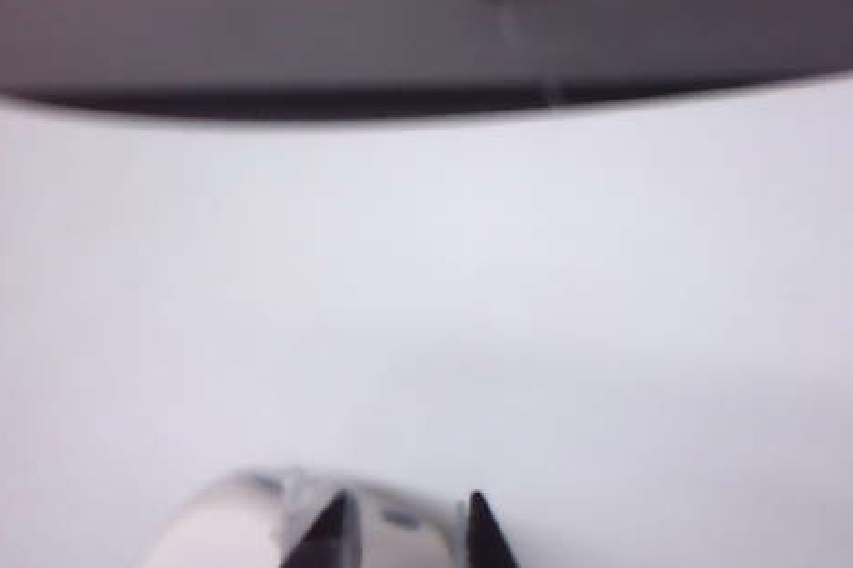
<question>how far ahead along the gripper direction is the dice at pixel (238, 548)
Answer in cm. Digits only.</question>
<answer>9.9</answer>
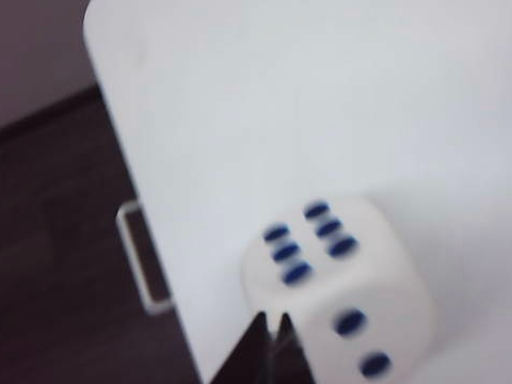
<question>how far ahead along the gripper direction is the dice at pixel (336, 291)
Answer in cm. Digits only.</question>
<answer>8.5</answer>
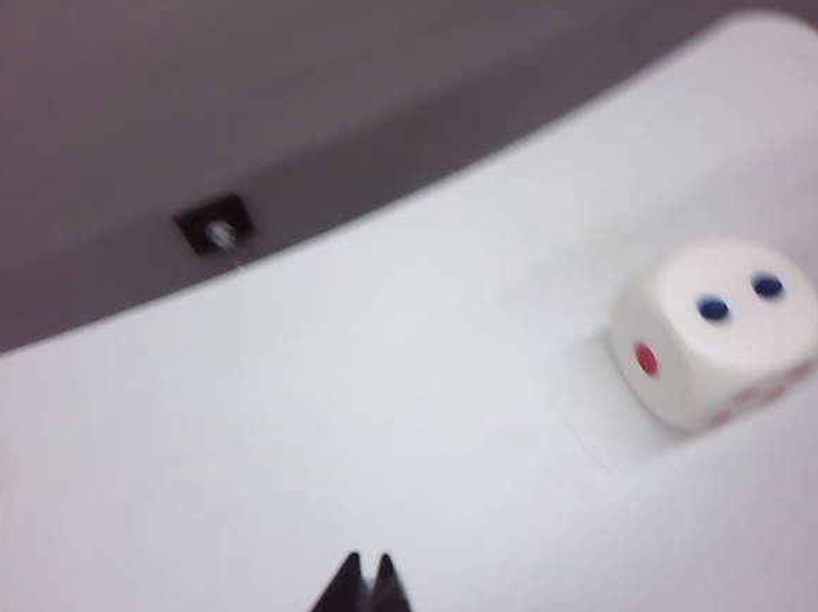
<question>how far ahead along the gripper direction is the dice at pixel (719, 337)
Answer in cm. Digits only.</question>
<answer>19.9</answer>
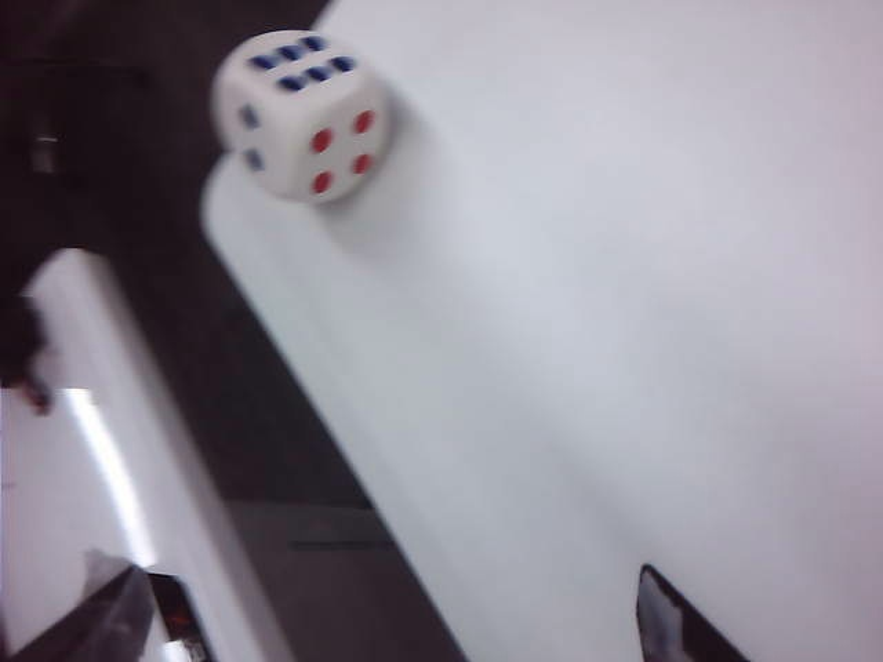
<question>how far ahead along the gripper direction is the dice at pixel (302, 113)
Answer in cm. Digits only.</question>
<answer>31.6</answer>
